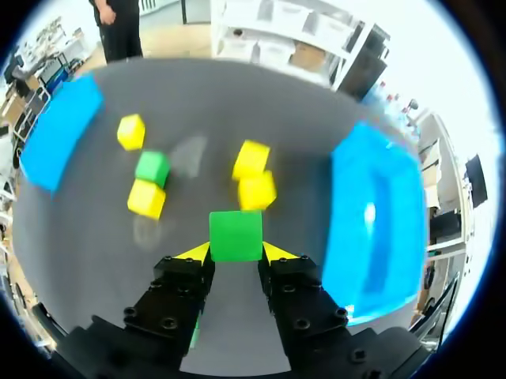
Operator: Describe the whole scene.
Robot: A black gripper with yellow tips holds a green block above a dark grey table. Several yellow blocks and another green one lie on the table between two blue containers. A bright, cluttered room with shelves and a standing person is visible beyond it.
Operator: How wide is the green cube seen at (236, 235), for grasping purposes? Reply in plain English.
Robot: Somewhere near 35 mm.
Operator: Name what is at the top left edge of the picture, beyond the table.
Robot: A person in dark clothing
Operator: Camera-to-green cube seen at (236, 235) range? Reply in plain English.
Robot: About 107 mm from the camera.
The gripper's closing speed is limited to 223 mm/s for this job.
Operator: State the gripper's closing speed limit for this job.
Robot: 223 mm/s
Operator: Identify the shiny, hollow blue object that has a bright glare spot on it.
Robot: It is a blue plastic bin or tray.
